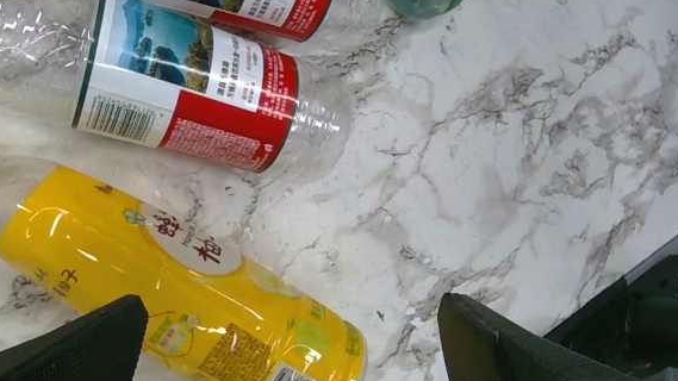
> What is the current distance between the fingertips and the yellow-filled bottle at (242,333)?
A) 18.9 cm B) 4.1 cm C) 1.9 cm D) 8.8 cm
D) 8.8 cm
